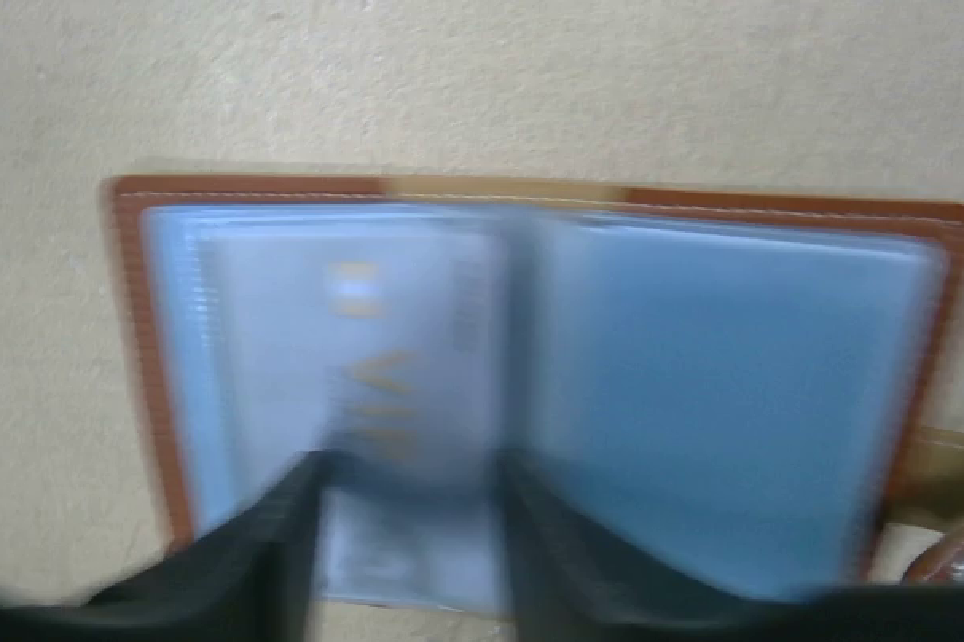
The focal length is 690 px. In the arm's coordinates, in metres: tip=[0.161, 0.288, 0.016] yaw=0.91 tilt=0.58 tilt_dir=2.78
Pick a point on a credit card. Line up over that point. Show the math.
Credit card: at (383, 367)
Going straight down, the gripper lands at: (411, 461)
Error right in the picture ≈ -0.006 m
Error up in the picture ≈ 0.022 m
Picture right, in the arm's axes = (cos(yaw), sin(yaw)) = (cos(0.91), sin(0.91)) = (0.614, 0.790)
Picture up, in the arm's axes = (-sin(yaw), cos(yaw)) = (-0.790, 0.614)
Move = error right × picture right + error up × picture up = -0.006 × (0.614, 0.790) + 0.022 × (-0.790, 0.614) = (-0.021, 0.009) m
Target = tip + move = (0.161, 0.288) + (-0.021, 0.009) = (0.140, 0.297) m
Distance to move = √((-0.021)² + 0.009²) = 0.023 m
Lined up before moving (within 0.02 m)? 0.023 ≥ 0.02, so no
